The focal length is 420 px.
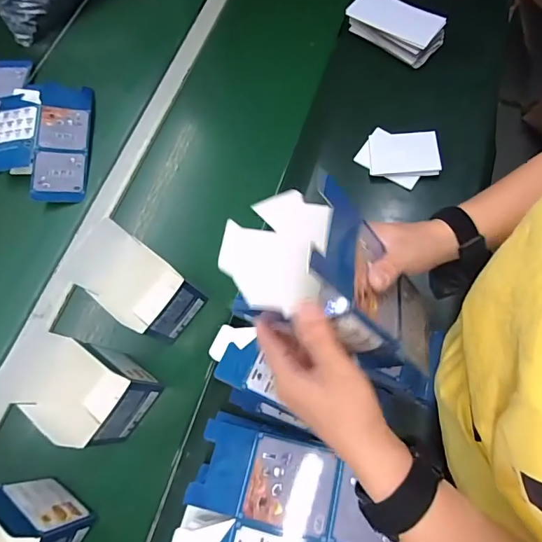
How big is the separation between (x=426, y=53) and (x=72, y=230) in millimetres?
665

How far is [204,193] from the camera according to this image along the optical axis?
2.323 feet

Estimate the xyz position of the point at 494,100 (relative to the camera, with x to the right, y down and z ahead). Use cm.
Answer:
(38.6, -29.5, 66.1)

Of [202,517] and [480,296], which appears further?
[202,517]

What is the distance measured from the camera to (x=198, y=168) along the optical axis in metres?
0.709

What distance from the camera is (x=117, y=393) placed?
58.2 cm

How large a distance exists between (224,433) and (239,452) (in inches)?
0.99

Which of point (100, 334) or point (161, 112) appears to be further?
point (161, 112)

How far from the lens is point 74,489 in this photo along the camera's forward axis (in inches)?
22.17

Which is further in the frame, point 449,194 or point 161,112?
point 161,112

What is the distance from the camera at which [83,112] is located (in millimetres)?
738

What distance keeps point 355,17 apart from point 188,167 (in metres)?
0.386

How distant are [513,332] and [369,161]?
42.5cm

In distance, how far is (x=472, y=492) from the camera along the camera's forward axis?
38.3 cm

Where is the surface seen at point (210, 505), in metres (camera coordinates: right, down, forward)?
(-0.057, 0.228, 0.444)

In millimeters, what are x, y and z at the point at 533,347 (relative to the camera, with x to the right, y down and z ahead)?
(147, 42, 226)

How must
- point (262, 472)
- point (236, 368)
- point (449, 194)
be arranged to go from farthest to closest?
point (449, 194) > point (236, 368) > point (262, 472)

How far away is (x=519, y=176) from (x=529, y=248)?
155 mm

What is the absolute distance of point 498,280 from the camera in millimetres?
291

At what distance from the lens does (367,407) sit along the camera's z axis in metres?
0.284

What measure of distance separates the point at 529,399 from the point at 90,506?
0.531m

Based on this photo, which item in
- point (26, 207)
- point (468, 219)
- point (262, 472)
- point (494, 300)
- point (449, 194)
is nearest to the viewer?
point (494, 300)

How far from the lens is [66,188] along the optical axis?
2.294ft
